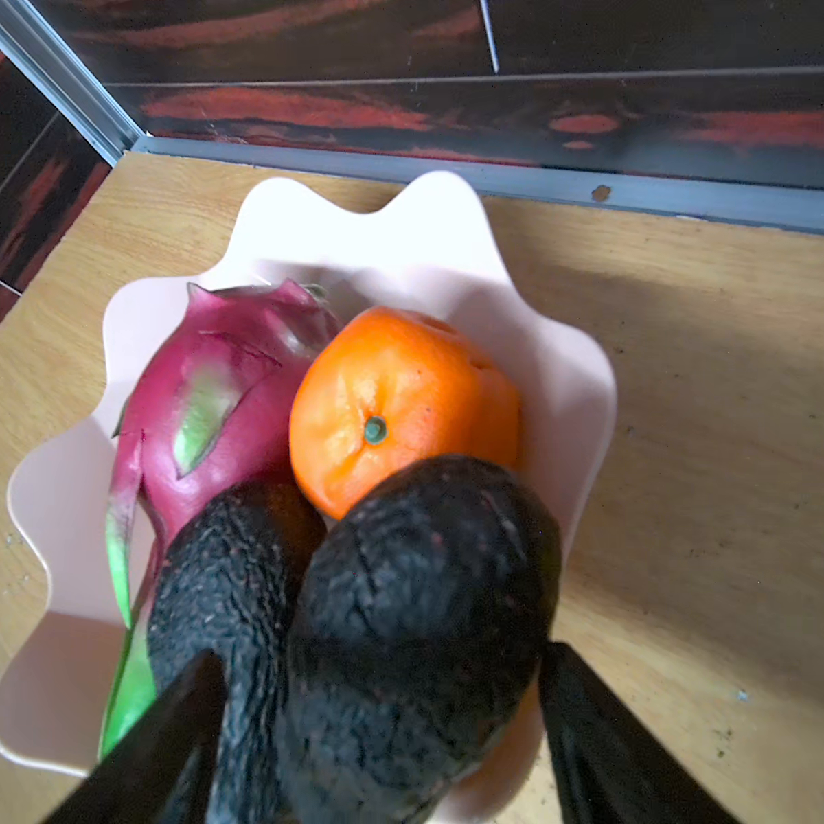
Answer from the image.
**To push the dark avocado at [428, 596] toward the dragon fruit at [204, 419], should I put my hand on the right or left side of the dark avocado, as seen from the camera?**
Right.

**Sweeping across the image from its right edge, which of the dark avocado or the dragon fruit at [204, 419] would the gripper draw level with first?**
The dark avocado.

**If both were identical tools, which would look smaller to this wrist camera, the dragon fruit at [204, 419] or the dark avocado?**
The dragon fruit.

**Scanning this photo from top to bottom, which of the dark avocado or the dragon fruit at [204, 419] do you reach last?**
The dark avocado.

